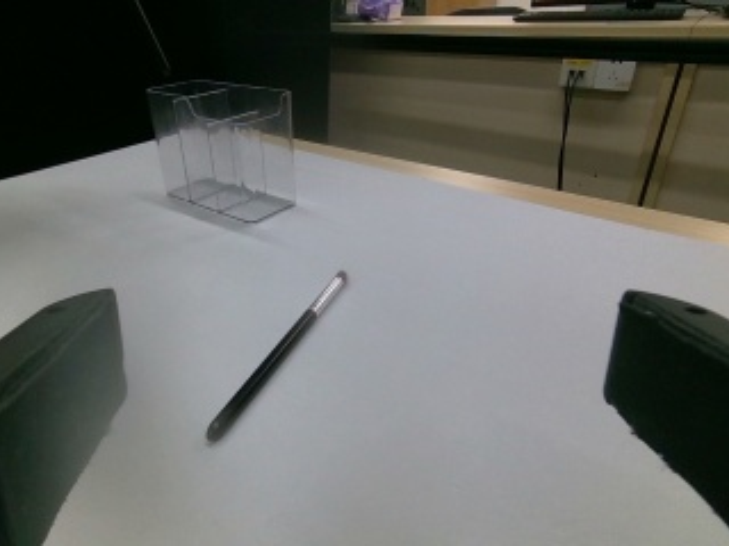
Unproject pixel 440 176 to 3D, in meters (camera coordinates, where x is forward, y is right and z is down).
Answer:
(0.575, 0.085, -0.110)

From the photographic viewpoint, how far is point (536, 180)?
1.547m

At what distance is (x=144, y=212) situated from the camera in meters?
0.437

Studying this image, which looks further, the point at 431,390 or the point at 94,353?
the point at 431,390

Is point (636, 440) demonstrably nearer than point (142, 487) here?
No

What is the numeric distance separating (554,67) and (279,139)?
1.227 m

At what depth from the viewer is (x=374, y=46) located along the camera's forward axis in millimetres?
1307

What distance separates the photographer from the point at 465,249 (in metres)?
0.376

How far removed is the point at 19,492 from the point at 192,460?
0.160 m

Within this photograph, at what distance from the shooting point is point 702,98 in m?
1.269

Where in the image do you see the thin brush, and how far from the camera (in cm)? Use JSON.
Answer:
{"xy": [279, 353], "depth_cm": 26.0}

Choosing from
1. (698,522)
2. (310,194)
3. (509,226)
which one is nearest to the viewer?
(698,522)

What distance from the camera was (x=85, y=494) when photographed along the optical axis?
18.8 centimetres

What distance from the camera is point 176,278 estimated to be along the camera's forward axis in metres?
0.336

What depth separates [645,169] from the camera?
1.386m

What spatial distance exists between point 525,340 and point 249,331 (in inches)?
6.08

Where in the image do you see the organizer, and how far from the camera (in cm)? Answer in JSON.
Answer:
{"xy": [224, 146], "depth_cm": 38.9}

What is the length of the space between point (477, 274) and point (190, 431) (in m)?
0.211

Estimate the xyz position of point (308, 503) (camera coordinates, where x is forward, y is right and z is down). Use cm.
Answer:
(18.9, -2.2, 8.9)
